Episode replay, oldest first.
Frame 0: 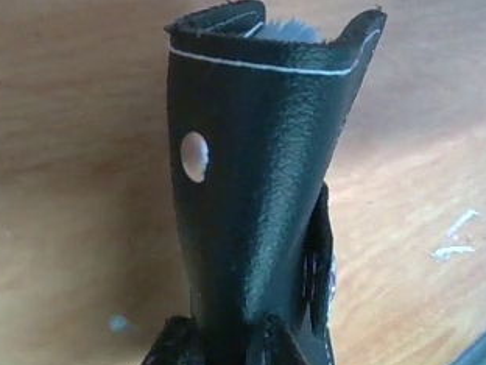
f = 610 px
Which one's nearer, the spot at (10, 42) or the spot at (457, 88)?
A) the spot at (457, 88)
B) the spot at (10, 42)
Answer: B)
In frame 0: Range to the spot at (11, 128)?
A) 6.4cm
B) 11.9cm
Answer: B)
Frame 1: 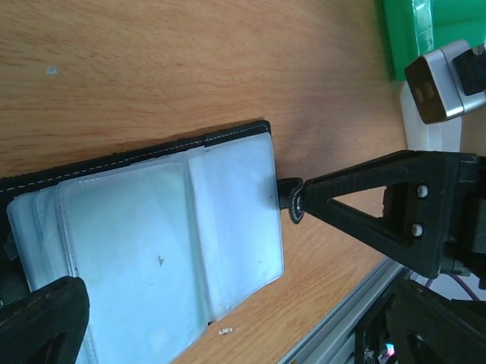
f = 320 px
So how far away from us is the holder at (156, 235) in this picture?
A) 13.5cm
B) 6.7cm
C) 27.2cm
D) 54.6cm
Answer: A)
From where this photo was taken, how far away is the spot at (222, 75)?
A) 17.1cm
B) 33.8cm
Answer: A)
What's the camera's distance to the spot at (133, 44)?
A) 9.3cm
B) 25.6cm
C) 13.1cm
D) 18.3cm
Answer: C)
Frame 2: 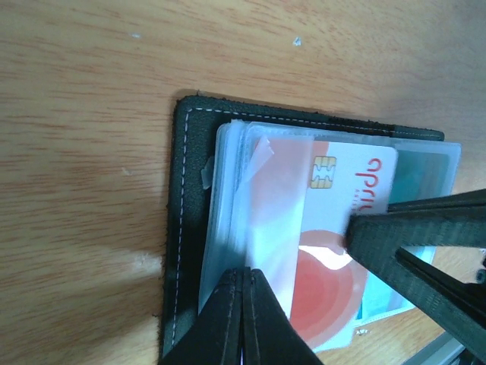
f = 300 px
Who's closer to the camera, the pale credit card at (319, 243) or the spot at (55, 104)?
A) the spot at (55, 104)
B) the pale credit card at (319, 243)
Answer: A)
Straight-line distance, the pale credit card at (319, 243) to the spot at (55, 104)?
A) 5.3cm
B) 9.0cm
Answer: B)
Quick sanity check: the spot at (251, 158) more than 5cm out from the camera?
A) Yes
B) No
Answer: A)
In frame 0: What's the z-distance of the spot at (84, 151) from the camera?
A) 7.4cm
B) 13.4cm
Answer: B)
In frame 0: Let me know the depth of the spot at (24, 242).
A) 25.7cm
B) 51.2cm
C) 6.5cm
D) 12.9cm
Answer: D)
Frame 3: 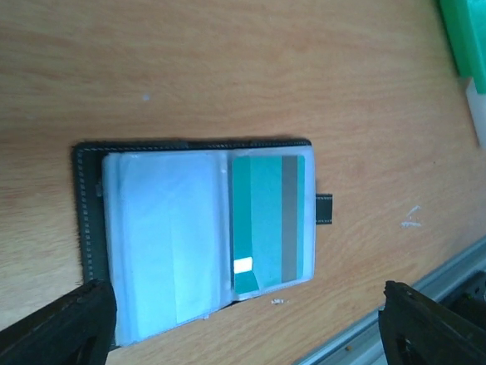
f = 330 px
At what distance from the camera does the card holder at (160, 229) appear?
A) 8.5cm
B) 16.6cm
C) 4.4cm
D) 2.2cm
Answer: B)
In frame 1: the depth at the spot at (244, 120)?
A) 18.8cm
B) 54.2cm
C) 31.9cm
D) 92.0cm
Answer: A)
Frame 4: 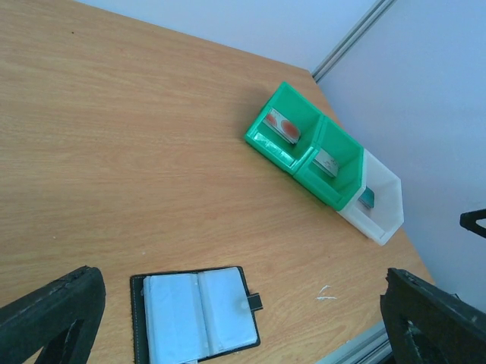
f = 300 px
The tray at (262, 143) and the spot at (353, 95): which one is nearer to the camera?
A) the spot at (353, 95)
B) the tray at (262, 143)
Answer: B)
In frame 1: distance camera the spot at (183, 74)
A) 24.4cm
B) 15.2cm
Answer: B)
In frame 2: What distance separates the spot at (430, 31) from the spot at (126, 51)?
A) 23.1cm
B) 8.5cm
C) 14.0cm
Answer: C)
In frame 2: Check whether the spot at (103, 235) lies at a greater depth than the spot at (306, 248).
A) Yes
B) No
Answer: B)
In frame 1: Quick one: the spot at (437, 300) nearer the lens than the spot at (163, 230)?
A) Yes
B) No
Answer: A)
